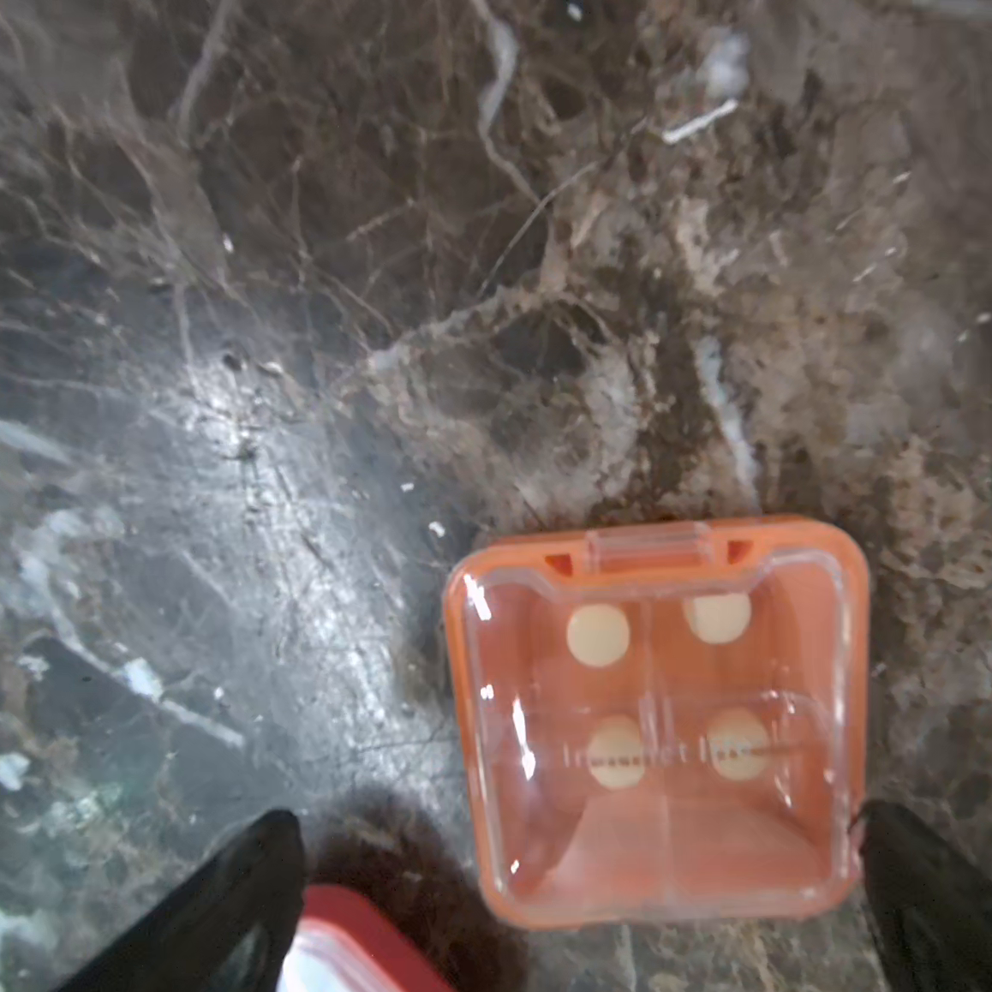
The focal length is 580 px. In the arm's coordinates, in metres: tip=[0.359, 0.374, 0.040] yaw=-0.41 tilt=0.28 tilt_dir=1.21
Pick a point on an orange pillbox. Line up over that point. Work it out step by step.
Orange pillbox: at (656, 720)
Where the gripper would land: (585, 776)
Offset right in the image ≈ 0.013 m
Offset up in the image ≈ 0.011 m
Image right, in the arm's axes = (cos(yaw), sin(yaw)) = (cos(-0.41), sin(-0.41)) = (0.917, -0.399)
Image up, in the arm's axes = (-sin(yaw), cos(yaw)) = (0.399, 0.917)
Move = offset right × image right + offset up × image up = 0.013 × (0.917, -0.399) + 0.011 × (0.399, 0.917) = (0.016, 0.005) m
Target = tip + move = (0.359, 0.374) + (0.016, 0.005) = (0.375, 0.379) m
Distance to move = √(0.016² + 0.005²) = 0.017 m
Lined up to begin with (within 0.02 m)? 0.017 < 0.02, so yes
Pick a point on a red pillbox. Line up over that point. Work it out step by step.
Red pillbox: at (367, 962)
Where the gripper would land: (585, 776)
Offset right in the image ≈ -0.042 m
Offset up in the image ≈ -0.034 m
Image right, in the arm's axes = (cos(yaw), sin(yaw)) = (cos(-0.41), sin(-0.41)) = (0.917, -0.399)
Image up, in the arm's axes = (-sin(yaw), cos(yaw)) = (0.399, 0.917)
Move = offset right × image right + offset up × image up = -0.042 × (0.917, -0.399) + (-0.034) × (0.399, 0.917) = (-0.052, -0.014) m
Target = tip + move = (0.359, 0.374) + (-0.052, -0.014) = (0.307, 0.360) m
Distance to move = √((-0.052)² + (-0.014)²) = 0.054 m
Lined up to begin with (within 0.02 m)? 0.054 ≥ 0.02, so no
